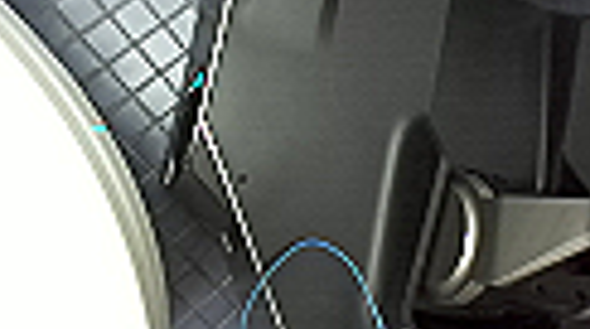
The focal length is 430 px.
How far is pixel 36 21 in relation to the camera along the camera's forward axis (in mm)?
617

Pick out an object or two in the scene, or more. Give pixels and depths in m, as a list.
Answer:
- toilet [12, 234]: 0.242 m

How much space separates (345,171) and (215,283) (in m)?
0.382

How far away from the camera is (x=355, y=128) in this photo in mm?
424

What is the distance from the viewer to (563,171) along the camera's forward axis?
0.493 meters

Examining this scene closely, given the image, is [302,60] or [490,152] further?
[490,152]

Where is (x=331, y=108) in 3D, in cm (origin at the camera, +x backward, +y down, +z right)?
(-41.9, -5.4, 3.5)

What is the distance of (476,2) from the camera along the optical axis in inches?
20.82

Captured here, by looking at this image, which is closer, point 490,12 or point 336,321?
point 336,321

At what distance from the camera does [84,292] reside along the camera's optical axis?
0.812ft

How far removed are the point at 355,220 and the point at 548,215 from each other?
17.4 cm

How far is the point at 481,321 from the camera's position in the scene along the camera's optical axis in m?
0.482

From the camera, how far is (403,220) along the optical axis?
1.368 feet

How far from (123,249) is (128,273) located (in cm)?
1.4

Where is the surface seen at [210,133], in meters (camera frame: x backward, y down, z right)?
(-0.388, -0.027, -0.074)

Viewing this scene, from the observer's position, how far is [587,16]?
51.9cm

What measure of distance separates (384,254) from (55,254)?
0.286 meters

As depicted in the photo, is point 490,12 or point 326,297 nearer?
point 326,297
